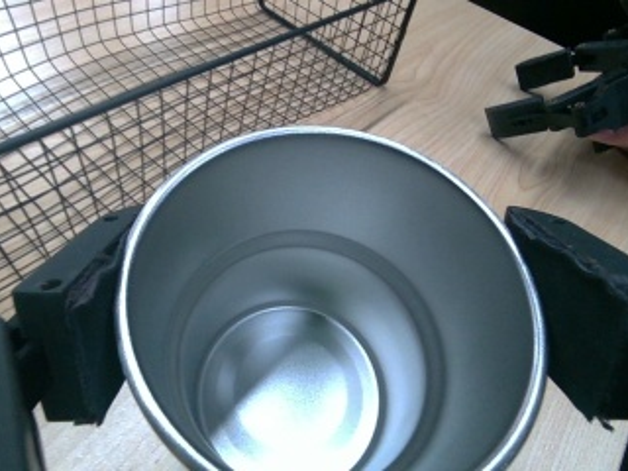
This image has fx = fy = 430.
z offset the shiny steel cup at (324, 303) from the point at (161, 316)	4cm
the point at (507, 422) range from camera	7cm
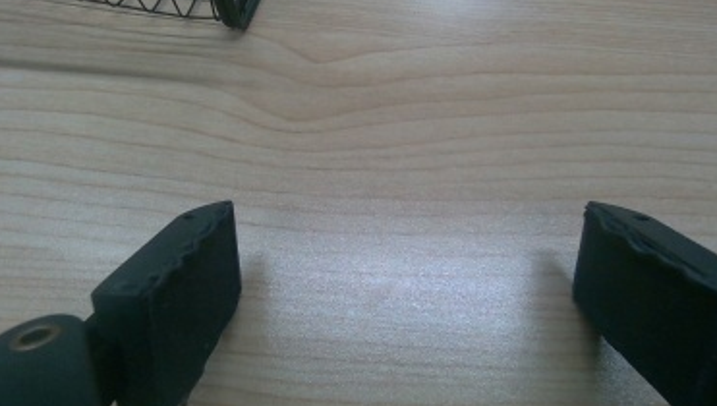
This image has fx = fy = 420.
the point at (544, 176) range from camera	12cm
